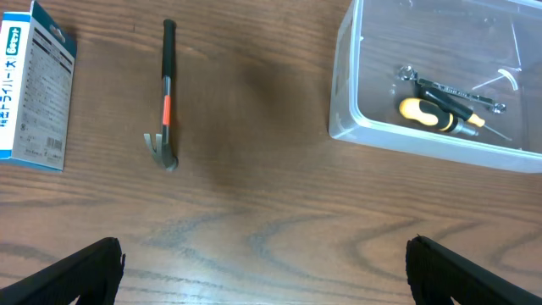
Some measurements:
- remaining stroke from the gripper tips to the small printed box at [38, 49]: 198 millimetres
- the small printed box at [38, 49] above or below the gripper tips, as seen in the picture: Above
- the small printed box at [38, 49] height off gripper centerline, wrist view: 47 millimetres up
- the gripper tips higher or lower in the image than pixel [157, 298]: Higher
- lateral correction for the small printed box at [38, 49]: Left
